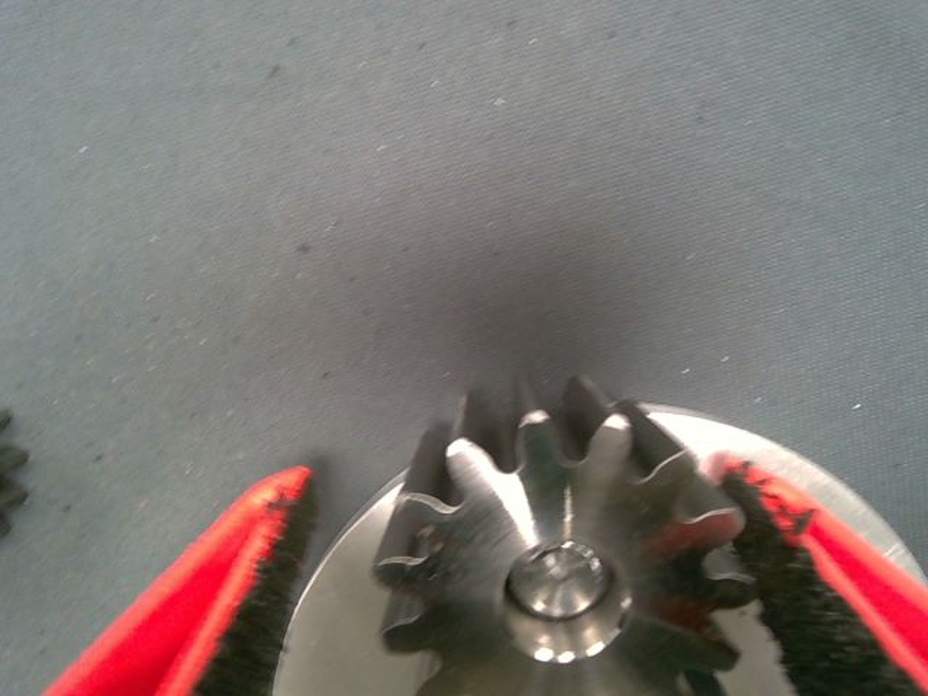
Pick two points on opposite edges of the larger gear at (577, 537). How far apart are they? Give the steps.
Real span ≈ 4.5 cm
Edges: (384, 537), (732, 537)
Span in pixels = 732 − 384 = 348 px
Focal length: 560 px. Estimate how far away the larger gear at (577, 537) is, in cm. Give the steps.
Depth = focal length × real span / span in pixels = 560 × 4.5 / 348 = 7.2 cm
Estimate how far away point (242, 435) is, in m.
0.109
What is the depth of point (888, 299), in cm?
10.9
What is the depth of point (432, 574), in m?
0.072
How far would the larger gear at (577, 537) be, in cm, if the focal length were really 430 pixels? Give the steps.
Depth = focal length × real span / span in pixels = 430 × 4.5 / 348 = 5.6 cm
